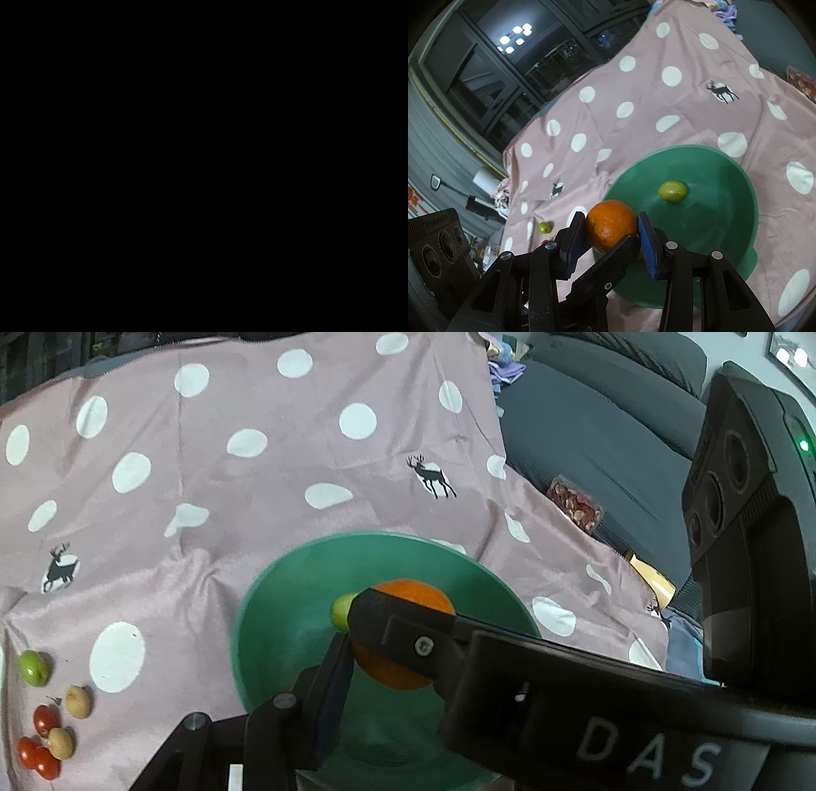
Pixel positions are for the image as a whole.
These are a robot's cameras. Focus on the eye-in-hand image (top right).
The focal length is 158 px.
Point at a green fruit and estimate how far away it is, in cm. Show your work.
Location: (672, 191)
Opposite edges: (672, 202), (674, 180)
Span in pixels = sqrt((674 - 672)^2 + (202 - 180)^2) = 22 px
True span: about 3.4 cm
Depth = focal length * true span / span in pixels = 158 * 3.4 / 22 = 24.4 cm
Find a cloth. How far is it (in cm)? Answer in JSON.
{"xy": [637, 127], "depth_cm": 43.2}
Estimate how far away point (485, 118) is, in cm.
102.7
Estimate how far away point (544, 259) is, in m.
0.064
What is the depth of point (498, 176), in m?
1.137
